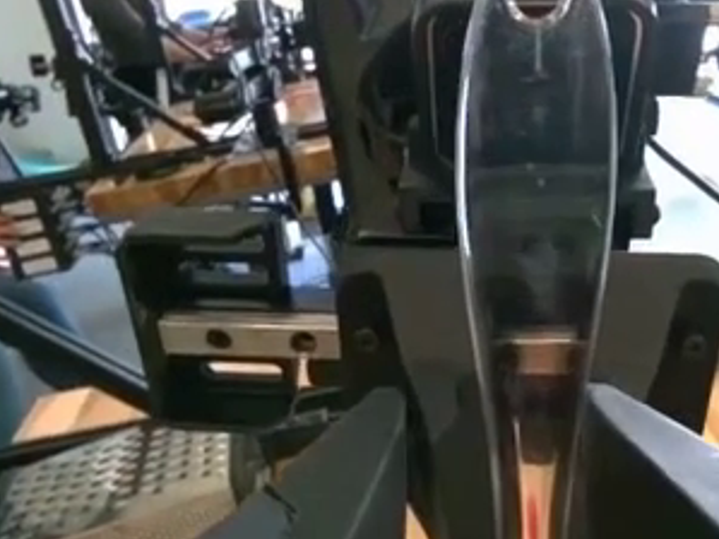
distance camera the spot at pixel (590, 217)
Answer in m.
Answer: About 0.125 m.
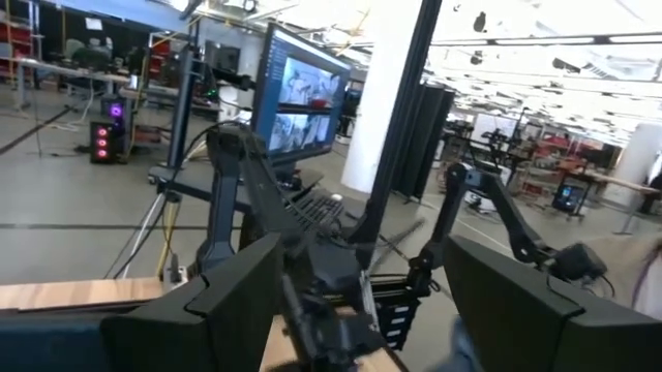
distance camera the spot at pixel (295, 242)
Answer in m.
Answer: About 0.468 m.
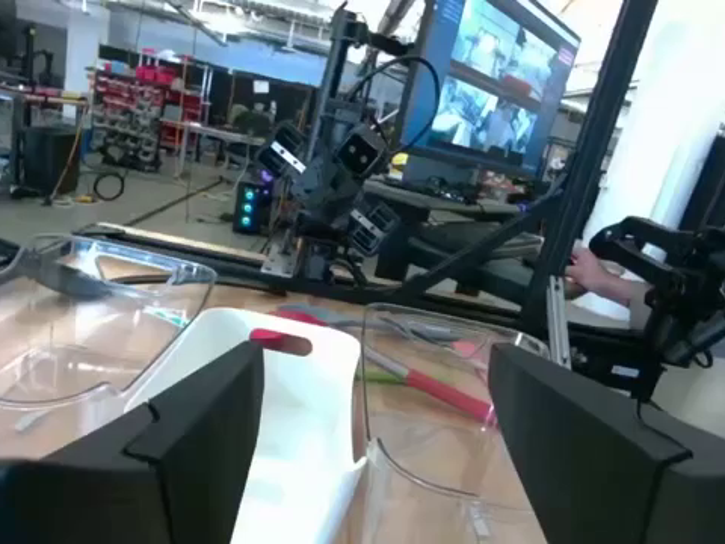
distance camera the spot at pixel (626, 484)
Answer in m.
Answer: About 0.066 m.
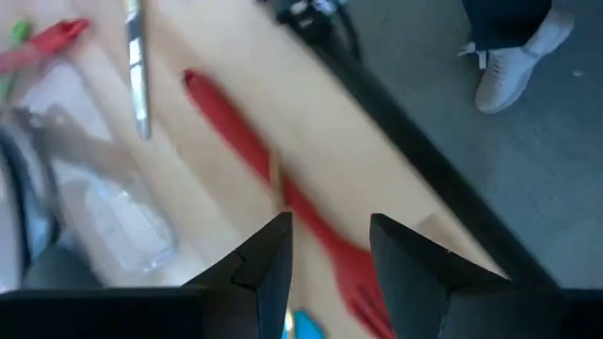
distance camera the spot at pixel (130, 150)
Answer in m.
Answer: About 0.277 m.
